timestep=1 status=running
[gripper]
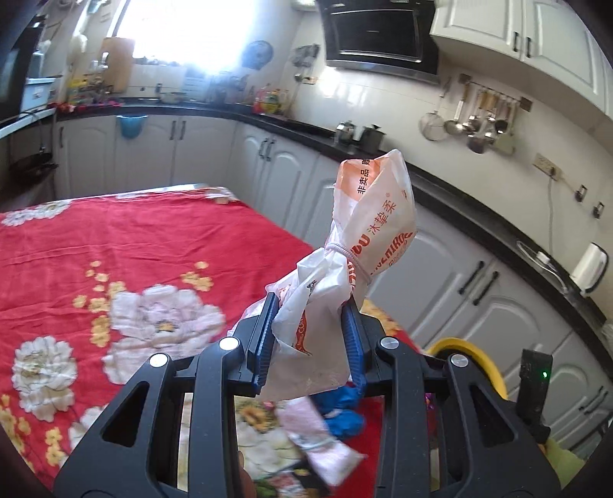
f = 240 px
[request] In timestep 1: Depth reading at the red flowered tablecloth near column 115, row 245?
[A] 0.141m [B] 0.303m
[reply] B
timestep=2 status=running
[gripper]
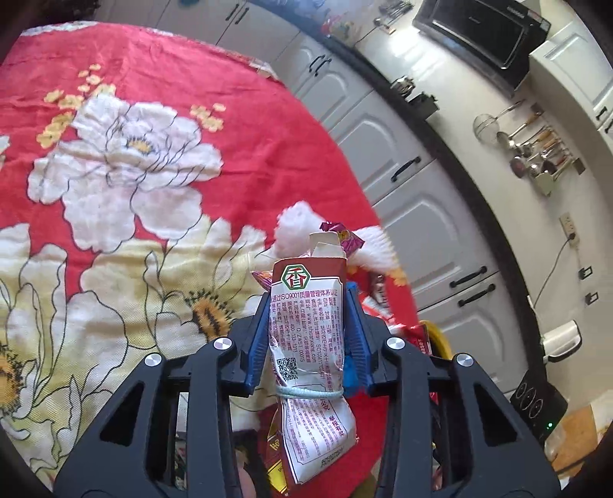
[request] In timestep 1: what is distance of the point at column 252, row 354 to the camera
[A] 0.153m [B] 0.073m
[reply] B
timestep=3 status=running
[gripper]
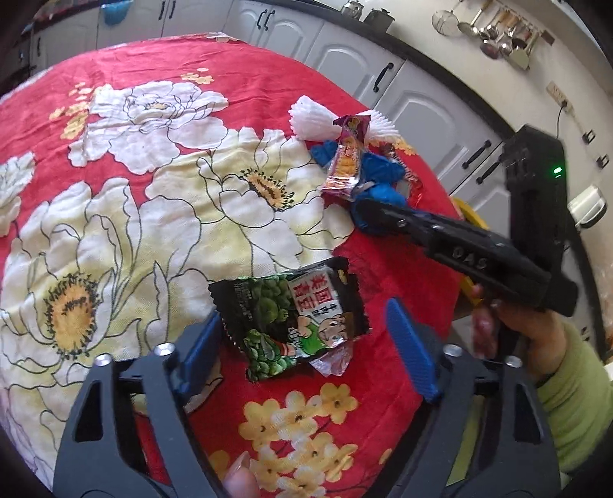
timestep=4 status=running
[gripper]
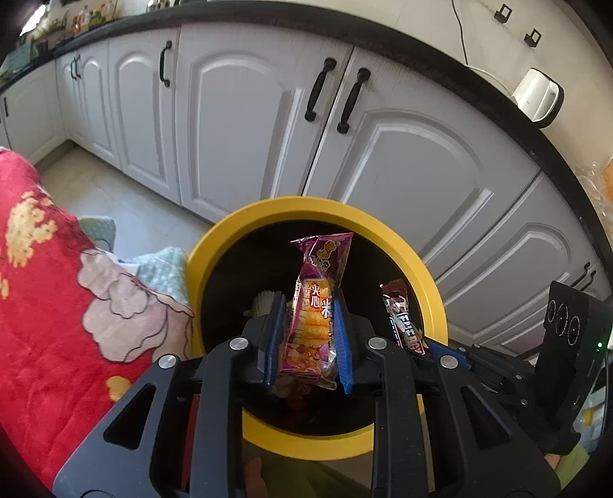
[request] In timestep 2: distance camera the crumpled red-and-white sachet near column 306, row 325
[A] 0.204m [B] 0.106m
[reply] B
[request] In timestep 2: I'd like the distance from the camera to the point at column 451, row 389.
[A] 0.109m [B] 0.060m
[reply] B
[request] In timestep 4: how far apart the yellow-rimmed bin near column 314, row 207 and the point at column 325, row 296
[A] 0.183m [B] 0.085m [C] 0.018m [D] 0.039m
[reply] A
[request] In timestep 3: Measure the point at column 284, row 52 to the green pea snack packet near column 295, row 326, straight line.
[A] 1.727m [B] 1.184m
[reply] B
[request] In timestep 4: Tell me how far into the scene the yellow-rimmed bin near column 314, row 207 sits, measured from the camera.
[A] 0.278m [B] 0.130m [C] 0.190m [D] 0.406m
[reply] A
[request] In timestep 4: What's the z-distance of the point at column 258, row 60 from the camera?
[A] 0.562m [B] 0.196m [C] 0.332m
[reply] C
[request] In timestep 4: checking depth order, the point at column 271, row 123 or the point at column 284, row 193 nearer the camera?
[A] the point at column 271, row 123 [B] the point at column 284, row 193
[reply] A
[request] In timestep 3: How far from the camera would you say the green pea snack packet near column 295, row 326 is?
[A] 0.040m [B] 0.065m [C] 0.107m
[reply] C
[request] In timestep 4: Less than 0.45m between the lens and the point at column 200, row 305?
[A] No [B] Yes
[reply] B
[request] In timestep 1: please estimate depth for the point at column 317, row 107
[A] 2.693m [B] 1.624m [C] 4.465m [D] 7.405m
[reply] B
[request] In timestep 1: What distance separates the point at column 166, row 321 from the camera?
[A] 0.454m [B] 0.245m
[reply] B
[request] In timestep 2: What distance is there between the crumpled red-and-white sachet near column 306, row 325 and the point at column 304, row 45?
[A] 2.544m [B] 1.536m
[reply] B
